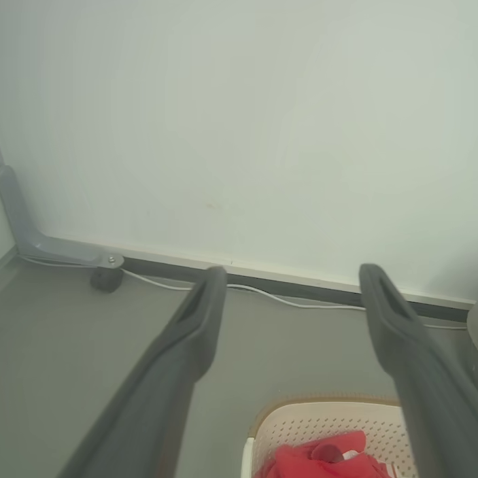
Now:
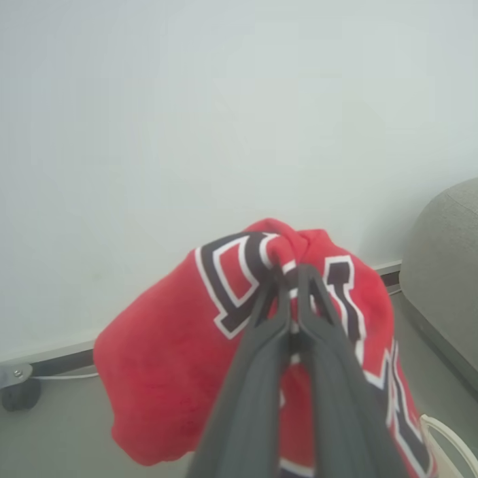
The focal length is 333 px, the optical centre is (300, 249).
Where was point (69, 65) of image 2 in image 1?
[270, 19]
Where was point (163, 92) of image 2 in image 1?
[335, 67]
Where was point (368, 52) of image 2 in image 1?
out of view
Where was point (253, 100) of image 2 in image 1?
[408, 101]
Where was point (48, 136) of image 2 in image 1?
[226, 72]
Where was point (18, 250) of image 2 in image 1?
[158, 158]
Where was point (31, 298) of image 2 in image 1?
[149, 202]
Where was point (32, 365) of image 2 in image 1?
[124, 258]
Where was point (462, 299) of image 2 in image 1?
out of view
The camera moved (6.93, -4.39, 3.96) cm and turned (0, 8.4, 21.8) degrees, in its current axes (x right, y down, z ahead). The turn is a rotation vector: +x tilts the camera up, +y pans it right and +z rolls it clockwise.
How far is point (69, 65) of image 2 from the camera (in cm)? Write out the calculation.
In image 1: (270, 19)
Lens distortion: too large to triangulate
Depth by eye: about 42.3 cm
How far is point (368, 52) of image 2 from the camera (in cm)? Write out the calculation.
In image 1: out of view, so can't triangulate
Depth by eye: about 54.6 cm
